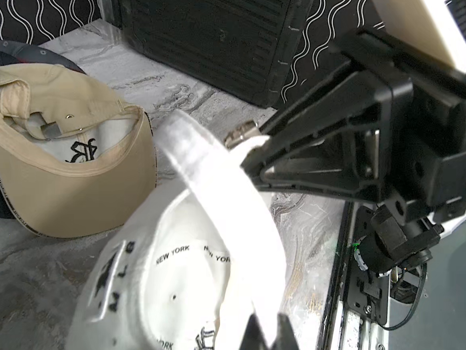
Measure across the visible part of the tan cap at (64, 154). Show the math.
True span ≈ 22.5 cm
Edge pixels: (63, 67), (66, 237)
Span in pixels = √((66 - 63)² + (237 - 67)²) = 170 px
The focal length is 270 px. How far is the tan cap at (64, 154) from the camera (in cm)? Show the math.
Depth = focal length × true span / span in pixels = 270 × 22.5 / 170 = 35.7 cm
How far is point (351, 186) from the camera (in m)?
0.153
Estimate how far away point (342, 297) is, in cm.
42.7
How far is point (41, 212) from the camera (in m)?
0.329
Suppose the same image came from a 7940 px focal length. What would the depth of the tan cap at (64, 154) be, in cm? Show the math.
Depth = focal length × true span / span in pixels = 7940 × 22.5 / 170 = 1050.9 cm
